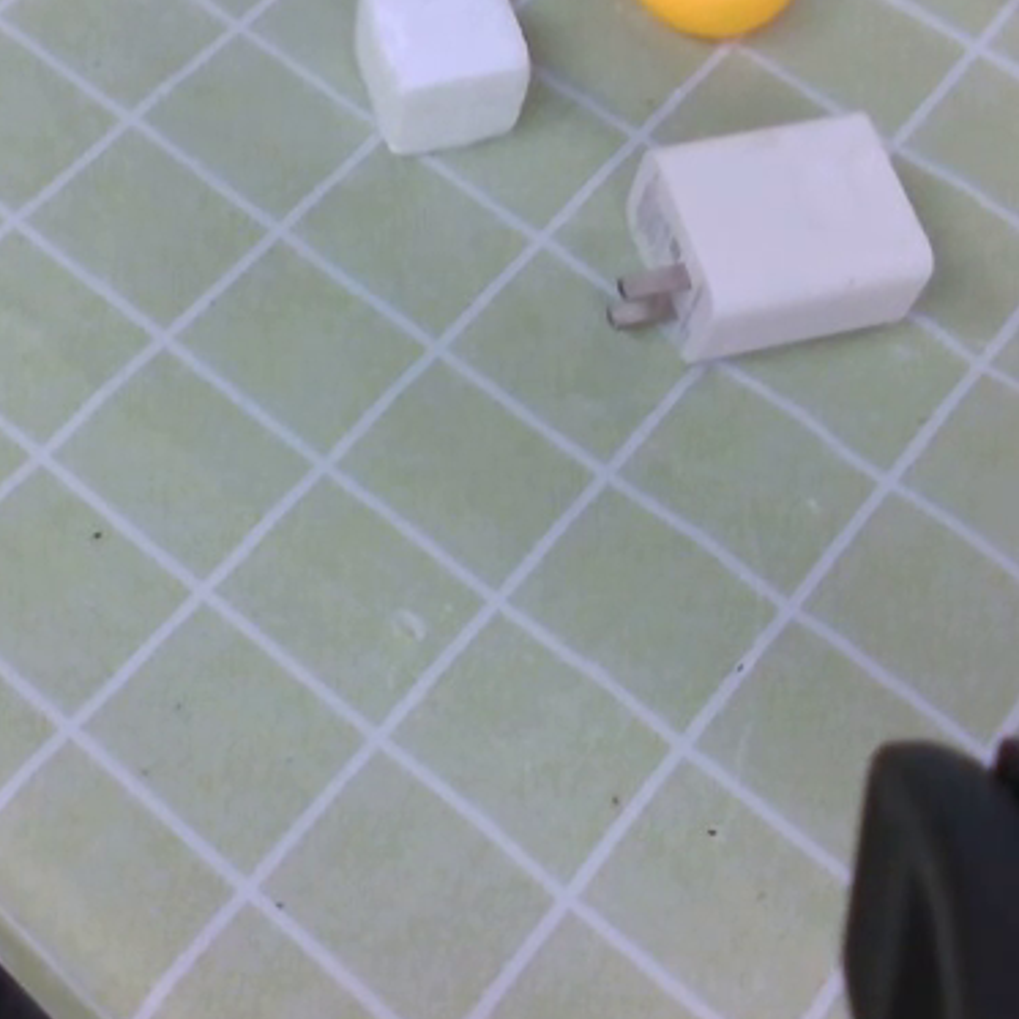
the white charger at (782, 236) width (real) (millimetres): 60
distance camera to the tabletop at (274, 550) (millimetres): 361
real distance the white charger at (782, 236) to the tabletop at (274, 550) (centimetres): 13.3
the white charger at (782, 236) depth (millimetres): 369
